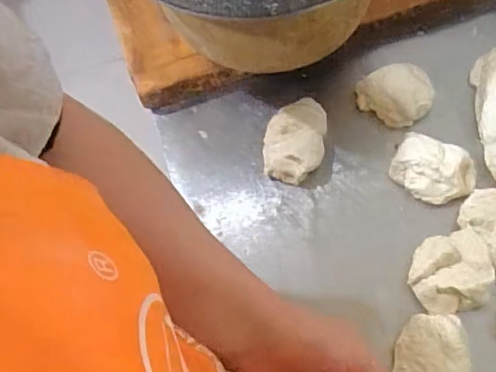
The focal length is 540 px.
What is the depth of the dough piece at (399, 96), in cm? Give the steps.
Edge pixels: (354, 96), (434, 96)
Real size ≈ 9.1 cm
Apparent size = 434 − 354 = 80 px
Distance = focal length × real size / apparent size = 540 × 9.1 / 80 = 61.4 cm
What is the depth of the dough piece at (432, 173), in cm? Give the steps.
Edge pixels: (392, 158), (475, 186)
Real size ≈ 9.3 cm
Apparent size = √((475 − 392)² + (186 − 158)²) = 88 px
Distance = focal length × real size / apparent size = 540 × 9.3 / 88 = 57.1 cm
